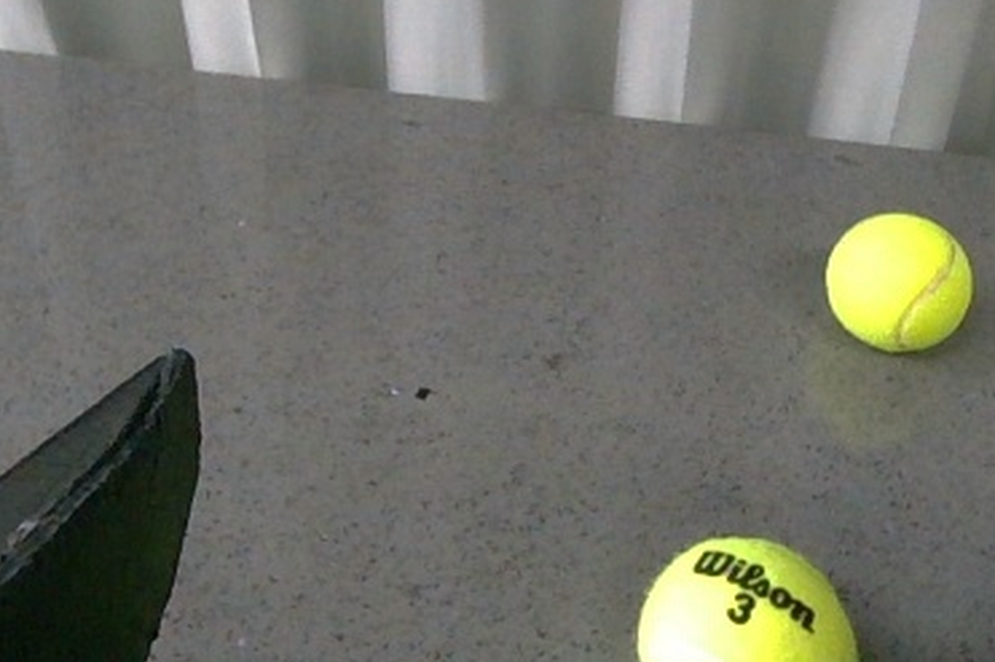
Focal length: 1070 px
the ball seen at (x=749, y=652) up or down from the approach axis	down
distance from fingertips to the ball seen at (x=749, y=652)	0.259 meters
